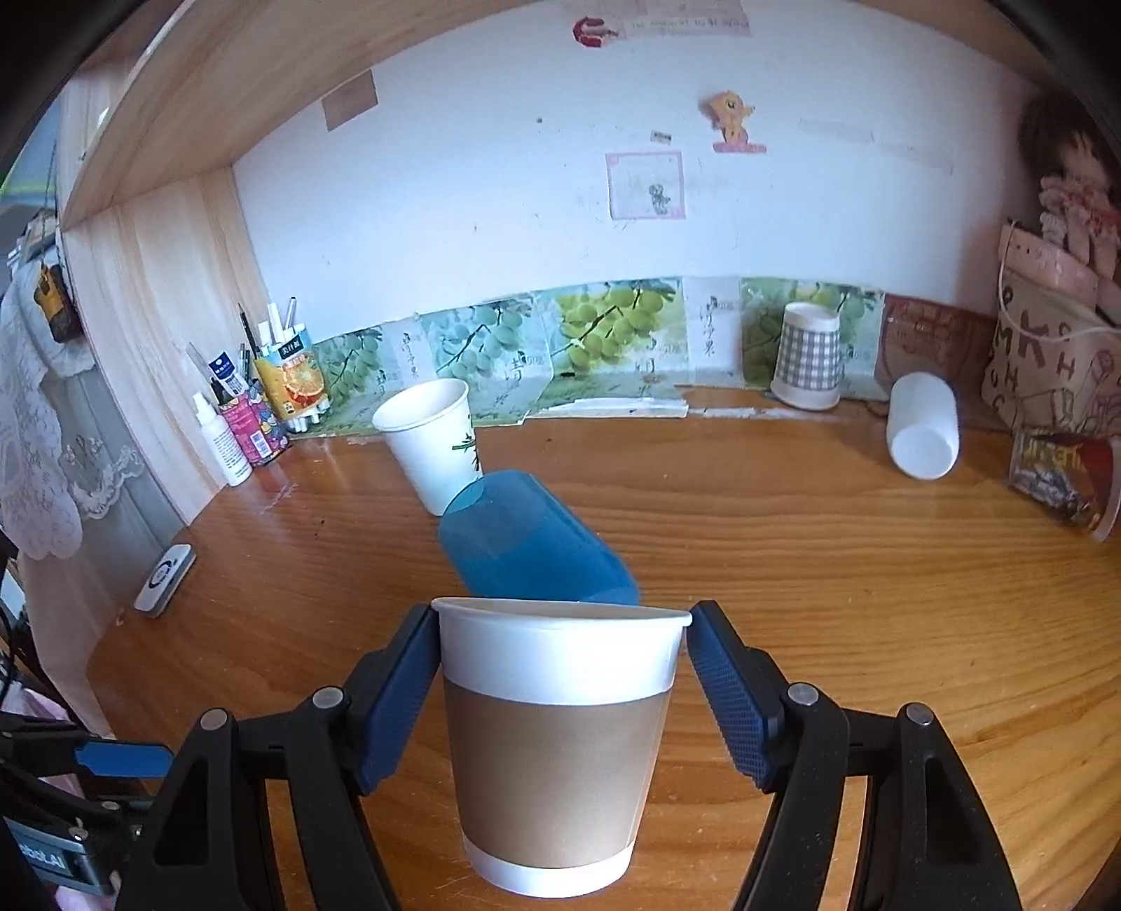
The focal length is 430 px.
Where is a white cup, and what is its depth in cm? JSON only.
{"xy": [426, 422], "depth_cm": 26.1}
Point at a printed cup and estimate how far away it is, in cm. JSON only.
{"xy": [558, 691], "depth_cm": 8.1}
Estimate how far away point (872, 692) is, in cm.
15.3
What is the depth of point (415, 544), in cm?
29.7
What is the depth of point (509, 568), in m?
0.192
